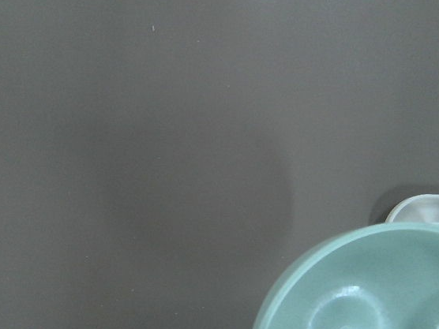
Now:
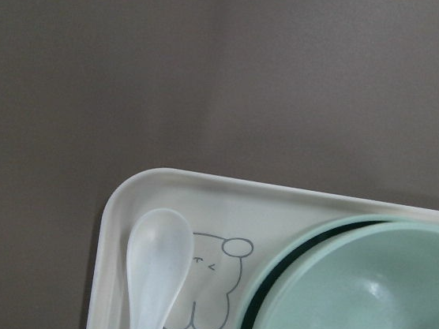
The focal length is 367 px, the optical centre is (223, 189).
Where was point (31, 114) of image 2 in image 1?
[322, 170]
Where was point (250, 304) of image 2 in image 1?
out of view
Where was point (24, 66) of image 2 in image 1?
[314, 138]
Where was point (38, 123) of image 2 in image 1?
[327, 175]
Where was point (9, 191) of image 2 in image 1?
[312, 225]
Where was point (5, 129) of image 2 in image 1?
[306, 183]
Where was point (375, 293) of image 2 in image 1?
out of view
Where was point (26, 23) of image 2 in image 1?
[313, 109]
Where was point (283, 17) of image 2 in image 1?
out of view
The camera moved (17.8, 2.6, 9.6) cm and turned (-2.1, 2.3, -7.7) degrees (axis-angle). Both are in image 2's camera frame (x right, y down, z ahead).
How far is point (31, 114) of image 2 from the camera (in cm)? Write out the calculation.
In image 1: (322, 170)
Lens distortion: small
Without the rotation = (322, 170) rotated by (2.1, -2.3, 7.7) degrees = (309, 169)
Parallax in x = 309 − 31 = 278 px
Pixels from centre = 309 − 223 = 86 px
Depth = (focal length × move right − pixels from centre × move ahead) ÷ parallax = (367 × 17.8 − 86 × 9.6) ÷ 278 = (6532.6 − 825.6) ÷ 278 = 5707 ÷ 278 = 20.5 cm
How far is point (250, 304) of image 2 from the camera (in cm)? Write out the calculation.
In image 1: out of view, so can't triangulate
Estimated depth ≈ 21.8 cm
